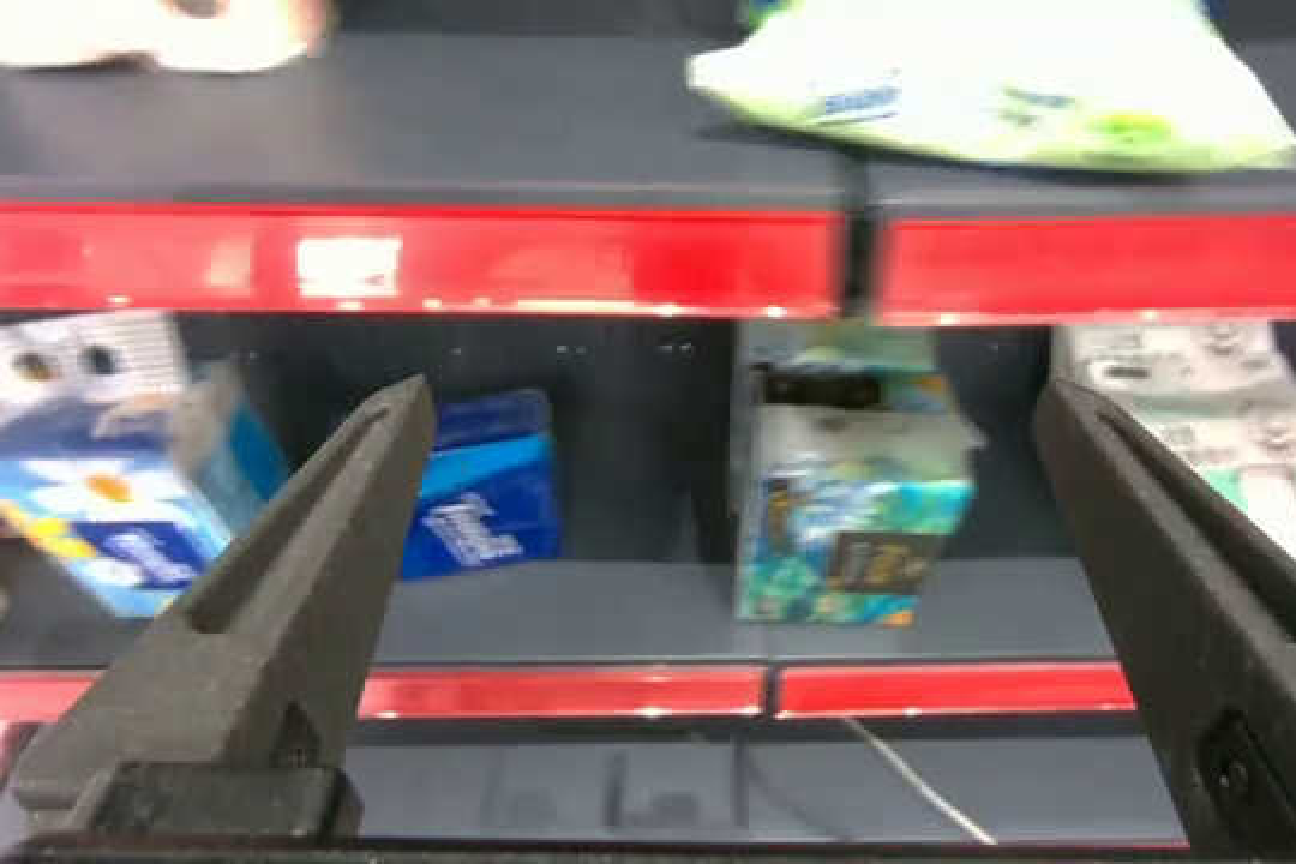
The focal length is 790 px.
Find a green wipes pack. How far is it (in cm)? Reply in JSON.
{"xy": [1100, 85], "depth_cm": 27.6}
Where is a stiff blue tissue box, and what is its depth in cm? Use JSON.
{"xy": [488, 514], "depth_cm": 61.3}
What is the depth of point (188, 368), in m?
0.521
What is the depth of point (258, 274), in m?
0.302
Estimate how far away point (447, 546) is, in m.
0.631
